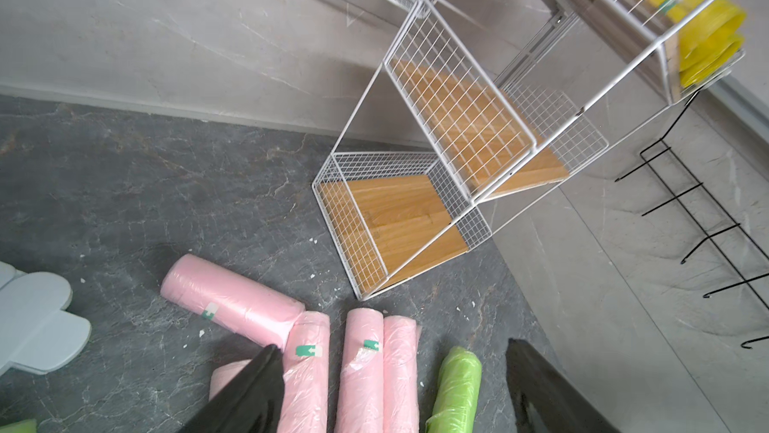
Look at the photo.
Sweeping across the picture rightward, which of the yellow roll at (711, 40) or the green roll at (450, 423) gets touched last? the yellow roll
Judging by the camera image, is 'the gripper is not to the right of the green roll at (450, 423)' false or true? true
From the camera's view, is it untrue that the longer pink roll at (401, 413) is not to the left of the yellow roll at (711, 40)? yes
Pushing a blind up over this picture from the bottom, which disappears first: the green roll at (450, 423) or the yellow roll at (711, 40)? the green roll
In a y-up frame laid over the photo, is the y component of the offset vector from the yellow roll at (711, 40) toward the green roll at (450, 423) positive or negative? negative
